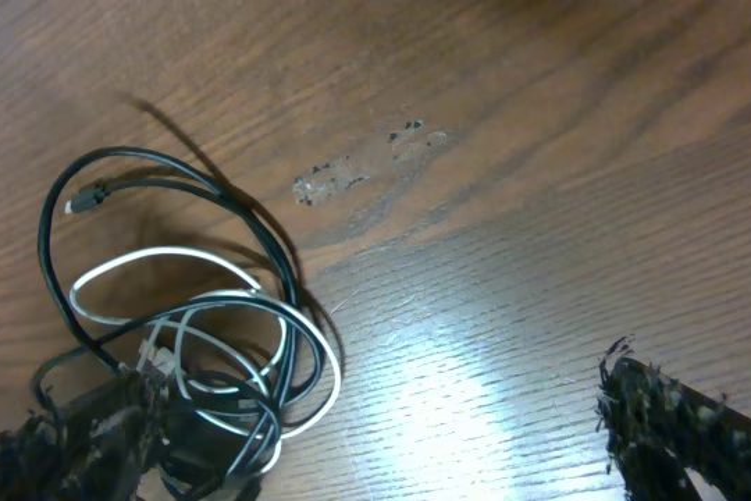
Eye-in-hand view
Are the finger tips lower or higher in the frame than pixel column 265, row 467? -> higher
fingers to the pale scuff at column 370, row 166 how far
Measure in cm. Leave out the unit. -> 14.6
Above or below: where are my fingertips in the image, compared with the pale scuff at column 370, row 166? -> below
